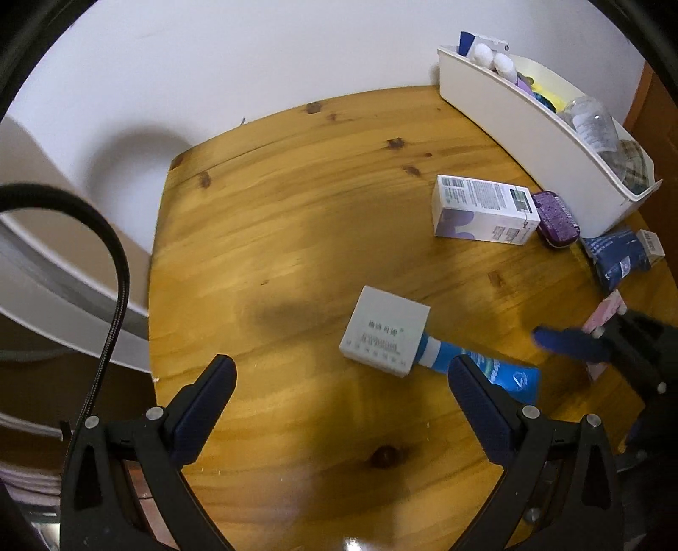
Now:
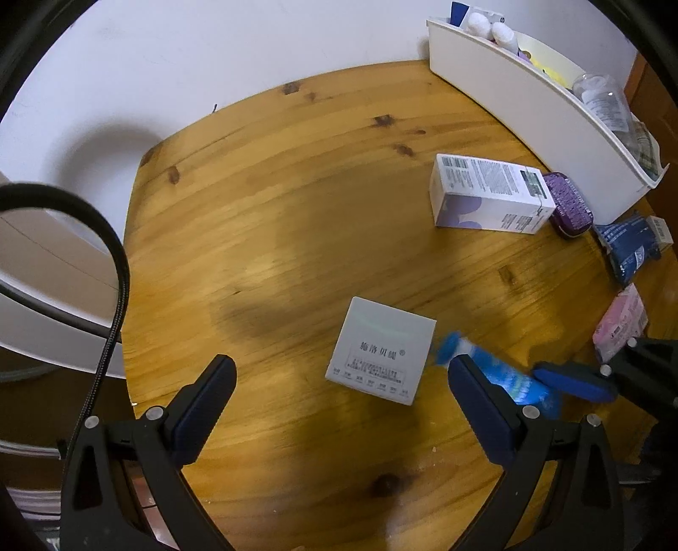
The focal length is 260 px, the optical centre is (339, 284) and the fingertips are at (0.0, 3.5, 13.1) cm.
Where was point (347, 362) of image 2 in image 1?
[357, 336]
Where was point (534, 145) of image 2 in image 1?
[529, 167]
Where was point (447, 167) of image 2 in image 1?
[445, 186]
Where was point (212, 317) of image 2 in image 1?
[237, 304]
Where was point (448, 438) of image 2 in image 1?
[441, 414]
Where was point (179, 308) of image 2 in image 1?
[207, 295]
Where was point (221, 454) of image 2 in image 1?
[235, 425]
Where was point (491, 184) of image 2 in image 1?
[482, 201]
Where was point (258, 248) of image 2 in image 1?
[283, 247]
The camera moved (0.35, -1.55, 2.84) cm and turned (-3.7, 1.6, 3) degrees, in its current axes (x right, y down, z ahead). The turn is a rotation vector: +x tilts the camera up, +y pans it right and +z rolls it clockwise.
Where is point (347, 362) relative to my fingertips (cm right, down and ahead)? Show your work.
Same point in image 1: (357, 336)
Lens distortion: small
Corrected for the turn = (357, 336) rotated by (3.7, -1.6, -3) degrees = (352, 318)
Parallax in y = 318 - 362 = -44 px
Pixels from centre = 318 - 284 = 34 px
Depth = (focal length * move down - pixels from centre * move ahead) / parallax = (260 * (-1.55) - 34 * 2.84) / (-44) = (-403 - 96.56) / (-44) = -499.56 / (-44) = 11.4 cm
Right of the camera = (x - centre x) * depth / focal length = (347 - 339) * 11.4 / 260 = 0.4 cm
Down from the camera = (y - centre y) * depth / focal length = (362 - 284) * 11.4 / 260 = 3.4 cm
From the fingertips = (right, down, depth) - fingertips = (0.4, 3.4, 11.4) - (0.0, 3.5, 13.1) = (0.4, -0.1, -1.7) cm
Between the fingers? yes
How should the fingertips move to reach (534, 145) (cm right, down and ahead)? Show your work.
Same point in image 1: (529, 167)
Lens distortion: too large to triangulate
Estimated depth ≈ 16.5 cm
Right of the camera ≈ 18.4 cm
Down from the camera ≈ -13.1 cm
From the fingertips = (right, down, depth) - fingertips = (18.4, -13.1, 16.5) - (0.0, 3.5, 13.1) = (18.4, -16.6, 3.4) cm
Between the fingers? no
